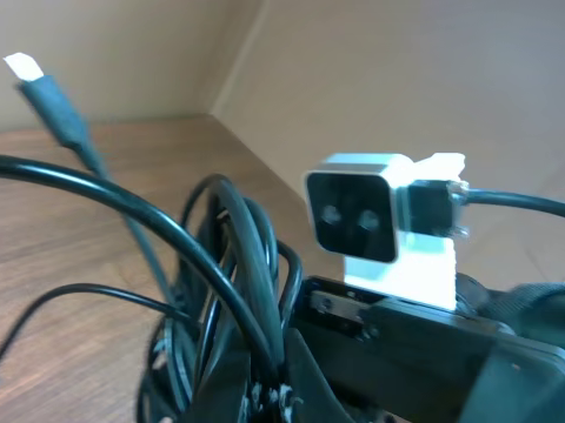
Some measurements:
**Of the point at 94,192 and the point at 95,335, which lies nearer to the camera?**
The point at 94,192 is closer.

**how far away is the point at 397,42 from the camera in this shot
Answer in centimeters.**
Approximately 70.1 cm.

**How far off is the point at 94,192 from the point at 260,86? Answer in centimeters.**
Estimated: 85.3 cm.

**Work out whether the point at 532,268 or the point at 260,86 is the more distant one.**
The point at 260,86.

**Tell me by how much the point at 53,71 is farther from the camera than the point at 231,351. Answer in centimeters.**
Just about 51.1 cm.

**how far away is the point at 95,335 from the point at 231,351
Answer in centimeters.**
That's roughly 42.5 cm.

